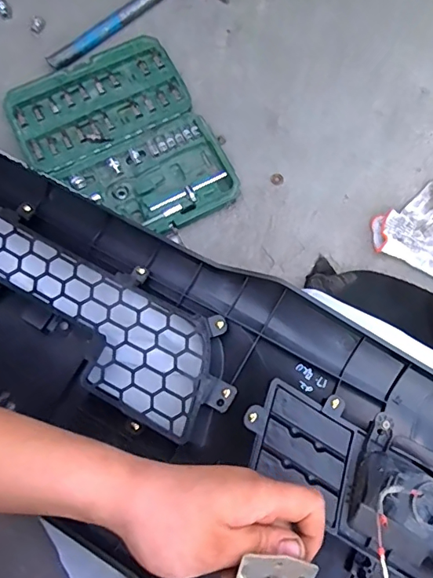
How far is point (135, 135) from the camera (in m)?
0.625
